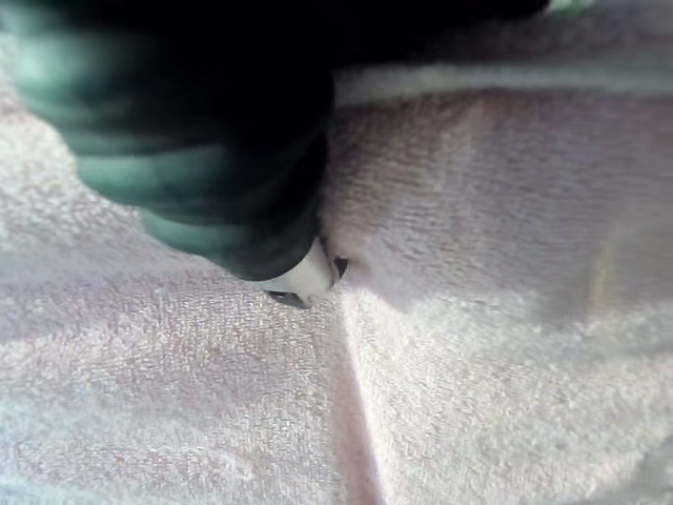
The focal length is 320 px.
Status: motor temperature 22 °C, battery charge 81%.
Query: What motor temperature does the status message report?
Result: The reported motor temperature is 22 °C.
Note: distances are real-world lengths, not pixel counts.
Query: Measure the straight-line distance from the point at (655, 408) to the point at (519, 303). Write numbers in words.
Result: eight centimetres
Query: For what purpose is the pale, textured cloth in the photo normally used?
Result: Drying or wiping things.
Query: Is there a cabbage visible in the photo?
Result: No, there is no cabbage visible in the photo.
Query: How far from the towel at (473, 399) is the point at (522, 405)? Write numbers in words.
Result: two centimetres
Query: Can you measure the point at (597, 138) to the point at (319, 254)? Write numbers in words.
Result: nine centimetres
Query: Can you tell me whether the point at (597, 138) or the point at (260, 418) is closer to the camera?
Result: the point at (597, 138)
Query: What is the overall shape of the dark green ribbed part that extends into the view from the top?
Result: It has a tapered shape that narrows towards its pale tip.
